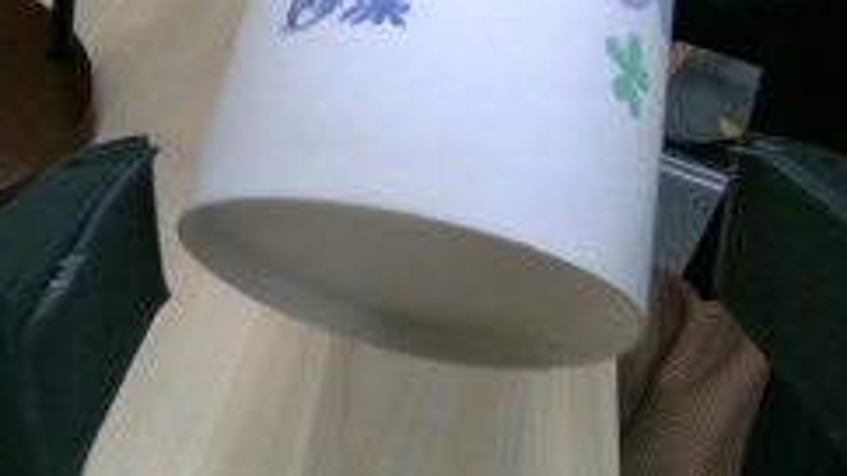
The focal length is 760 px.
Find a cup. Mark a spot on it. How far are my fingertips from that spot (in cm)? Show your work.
Where the fingertips would meet: pixel (432, 180), depth ≈ 11.4 cm
Cup: pixel (421, 204), depth ≈ 6.5 cm
Forward = object depth - fingertip depth = 6.5 - 11.4 = -4.9 cm
Right of the fingertips ≈ -0.5 cm
Down from the fingertips ≈ -0.1 cm
Total distance = sqrt(forward^2 + right^2 + down^2) = sqrt((-4.9)^2 + (-0.5)^2 + (-0.1)^2) = 4.9 cm
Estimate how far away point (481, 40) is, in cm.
6.8
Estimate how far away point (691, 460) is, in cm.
27.4
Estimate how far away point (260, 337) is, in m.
0.206
